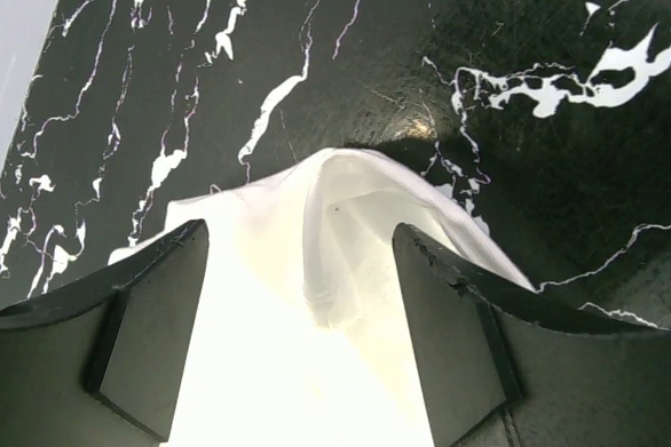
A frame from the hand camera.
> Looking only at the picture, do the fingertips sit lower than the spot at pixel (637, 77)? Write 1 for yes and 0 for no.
1
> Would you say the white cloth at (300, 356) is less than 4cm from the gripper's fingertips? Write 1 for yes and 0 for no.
0
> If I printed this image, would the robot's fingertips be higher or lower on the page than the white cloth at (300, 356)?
higher
